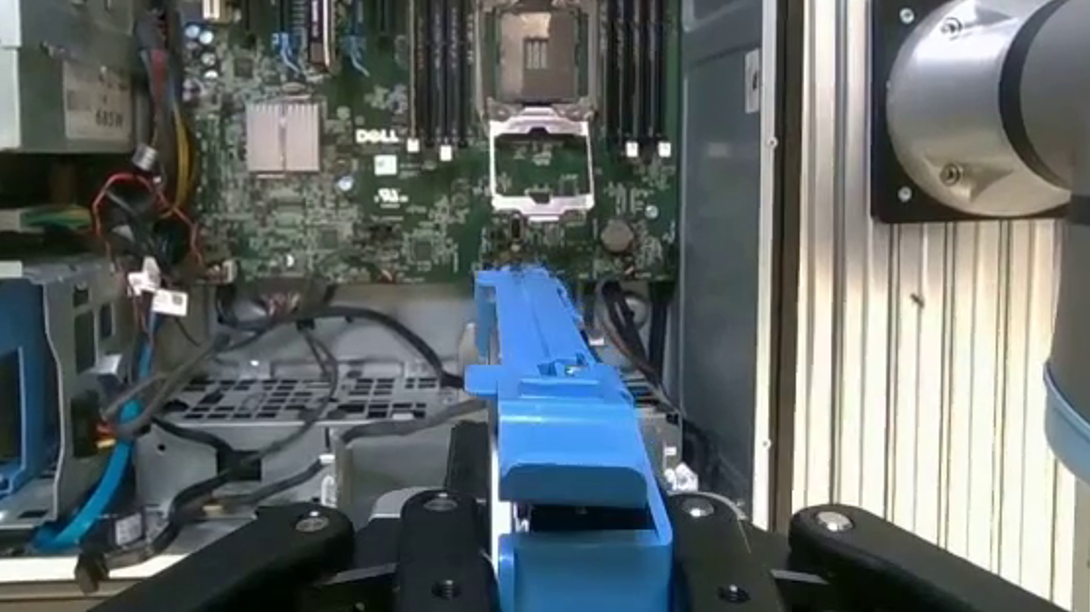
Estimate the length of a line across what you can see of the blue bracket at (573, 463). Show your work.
True span ~ 2.0 cm
Endpoints: (498, 475), (646, 452)
Span in pixels = sqrt((646 - 498)**2 + (475 - 452)**2) = 150 px
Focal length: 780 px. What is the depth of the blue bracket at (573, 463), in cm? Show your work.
Distance = focal length * true span / span in pixels = 780 * 2.0 / 150 = 10.4 cm
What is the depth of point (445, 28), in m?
0.485
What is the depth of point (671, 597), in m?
0.098
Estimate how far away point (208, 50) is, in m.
0.479
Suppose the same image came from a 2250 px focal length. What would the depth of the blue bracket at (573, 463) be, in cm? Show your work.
Distance = focal length * true span / span in pixels = 2250 * 2.0 / 150 = 30.0 cm
